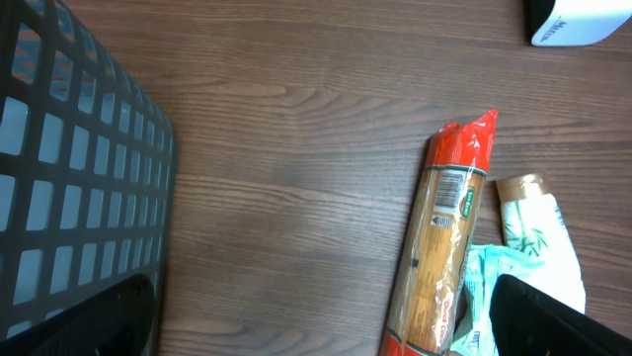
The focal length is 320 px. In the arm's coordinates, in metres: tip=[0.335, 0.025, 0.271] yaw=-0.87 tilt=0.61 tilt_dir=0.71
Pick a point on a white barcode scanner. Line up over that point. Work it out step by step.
White barcode scanner: at (571, 23)
Where the gripper would land: (315, 246)
Offset right in the image: about 0.283 m
Offset up in the image: about 0.250 m
Image right, in the arm's axes = (cos(yaw), sin(yaw)) = (cos(-0.87), sin(-0.87)) = (0.645, -0.764)
Image up, in the arm's axes = (-sin(yaw), cos(yaw)) = (0.764, 0.645)
Move = offset right * image right + offset up * image up = 0.283 * (0.645, -0.764) + 0.250 * (0.764, 0.645) = (0.374, -0.055) m
New position = tip + move = (0.335, 0.025) + (0.374, -0.055) = (0.709, -0.030) m
Distance to move = sqrt(0.374^2 + (-0.055)^2) = 0.378 m
Already lined up (within 0.02 m)? 0.378 >= 0.02, so no
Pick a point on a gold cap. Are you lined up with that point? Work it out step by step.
Gold cap: at (520, 187)
Where the gripper would land: (315, 246)
Offset right in the image: about 0.219 m
Offset up in the image: about 0.066 m
Image right, in the arm's axes = (cos(yaw), sin(yaw)) = (cos(-0.87), sin(-0.87)) = (0.645, -0.764)
Image up, in the arm's axes = (-sin(yaw), cos(yaw)) = (0.764, 0.645)
Move = offset right * image right + offset up * image up = 0.219 * (0.645, -0.764) + 0.066 * (0.764, 0.645) = (0.192, -0.125) m
New position = tip + move = (0.335, 0.025) + (0.192, -0.125) = (0.527, -0.100) m
Distance to move = sqrt(0.192^2 + (-0.125)^2) = 0.229 m
Lined up (within 0.02 m)? 0.229 >= 0.02, so no
